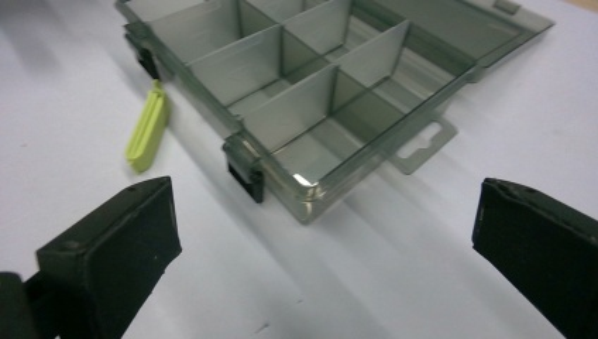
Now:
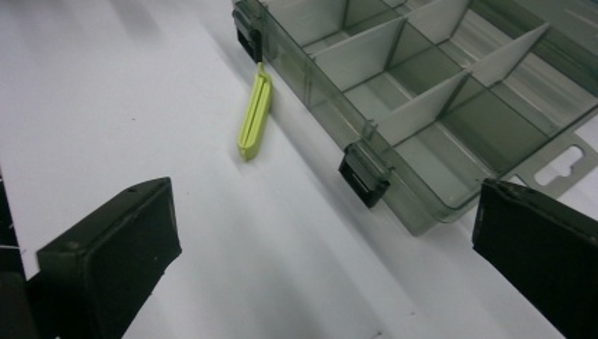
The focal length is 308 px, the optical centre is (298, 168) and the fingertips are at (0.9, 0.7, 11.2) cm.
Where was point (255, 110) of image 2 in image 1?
[146, 124]
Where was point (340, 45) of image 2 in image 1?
[216, 54]
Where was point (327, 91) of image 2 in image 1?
[202, 95]
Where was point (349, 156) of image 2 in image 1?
[227, 154]
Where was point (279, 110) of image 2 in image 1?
[177, 123]
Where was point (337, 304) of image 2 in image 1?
[224, 301]
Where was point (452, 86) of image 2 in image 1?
[324, 81]
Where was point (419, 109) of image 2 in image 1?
[296, 103]
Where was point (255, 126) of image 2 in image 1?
[145, 138]
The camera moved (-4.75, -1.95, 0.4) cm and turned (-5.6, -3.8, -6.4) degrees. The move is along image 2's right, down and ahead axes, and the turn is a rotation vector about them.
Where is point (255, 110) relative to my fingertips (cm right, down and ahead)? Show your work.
In image 1: (146, 124)
Lens distortion: small
Without the rotation = (146, 124) rotated by (5.6, 3.8, 6.4) degrees = (175, 79)
Disparity in x = 175 - 255 = -80 px
Pixels from centre = 175 - 298 = -123 px
Depth = (focal length * move right - pixels from centre * move ahead) / disparity = (308 * (-4.75) - (-123) * 0.4) / (-80) = (-1463 - (-49.2)) / (-80) = -1413.8 / (-80) = 17.7 cm
Right of the camera = (x - centre x) * depth / focal length = (255 - 298) * 17.7 / 308 = -2.5 cm
Down from the camera = (y - centre y) * depth / focal length = (110 - 168) * 17.7 / 308 = -3.3 cm
Offset = (right, down, depth) - fingertips = (-2.5, -3.3, 17.7) - (0.9, 0.7, 11.2) = (-3.4, -4.0, 6.5) cm
If I closed now, would that point be between the fingertips? no
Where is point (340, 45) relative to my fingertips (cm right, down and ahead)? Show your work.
In image 1: (216, 54)
Lens distortion: small
Without the rotation = (216, 54) rotated by (5.6, 3.8, 6.4) degrees = (250, 13)
Disparity in x = 250 - 340 = -90 px
Pixels from centre = 250 - 298 = -48 px
Depth = (focal length * move right - pixels from centre * move ahead) / disparity = (308 * (-4.75) - (-48) * 0.4) / (-90) = (-1463 - (-19.2)) / (-90) = -1443.8 / (-90) = 16.0 cm
Right of the camera = (x - centre x) * depth / focal length = (340 - 298) * 16.0 / 308 = 2.2 cm
Down from the camera = (y - centre y) * depth / focal length = (45 - 168) * 16.0 / 308 = -6.4 cm
Offset = (right, down, depth) - fingertips = (2.2, -6.4, 16.0) - (0.9, 0.7, 11.2) = (1.3, -7.1, 4.8) cm
If I closed now, would that point be between the fingertips? no
